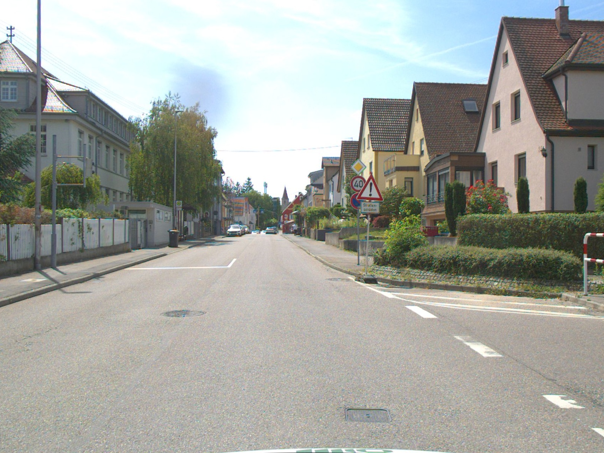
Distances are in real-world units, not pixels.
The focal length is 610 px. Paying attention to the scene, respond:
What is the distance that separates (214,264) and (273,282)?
24.9 feet

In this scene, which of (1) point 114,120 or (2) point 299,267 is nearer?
(2) point 299,267

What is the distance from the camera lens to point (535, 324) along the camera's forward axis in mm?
9252

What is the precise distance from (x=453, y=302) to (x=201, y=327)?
5496 mm

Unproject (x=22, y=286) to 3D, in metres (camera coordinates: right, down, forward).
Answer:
(-6.57, 1.34, 14.42)

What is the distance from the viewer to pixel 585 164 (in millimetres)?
25433

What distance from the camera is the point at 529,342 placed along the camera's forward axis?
7830 mm

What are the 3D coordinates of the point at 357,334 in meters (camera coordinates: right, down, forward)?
(0.77, 1.42, 8.44)

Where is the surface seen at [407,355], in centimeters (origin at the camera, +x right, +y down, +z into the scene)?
(124, 144, 717)

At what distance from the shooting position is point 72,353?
724 cm

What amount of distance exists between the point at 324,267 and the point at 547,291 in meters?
9.89

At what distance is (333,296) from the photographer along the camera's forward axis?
12910 mm

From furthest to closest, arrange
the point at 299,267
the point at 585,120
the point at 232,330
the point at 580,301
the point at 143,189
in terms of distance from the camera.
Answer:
the point at 143,189 → the point at 585,120 → the point at 299,267 → the point at 580,301 → the point at 232,330

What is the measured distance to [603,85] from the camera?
1007 inches

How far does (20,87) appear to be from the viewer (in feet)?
136

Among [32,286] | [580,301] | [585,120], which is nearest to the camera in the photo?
[580,301]

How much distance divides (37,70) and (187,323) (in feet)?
45.1

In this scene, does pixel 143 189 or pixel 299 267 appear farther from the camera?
pixel 143 189

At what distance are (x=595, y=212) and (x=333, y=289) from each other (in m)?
7.98

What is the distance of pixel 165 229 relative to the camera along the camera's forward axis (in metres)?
44.3

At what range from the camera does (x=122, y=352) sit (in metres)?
7.21

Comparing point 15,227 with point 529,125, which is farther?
point 529,125

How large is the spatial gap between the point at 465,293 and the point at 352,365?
7.82 metres
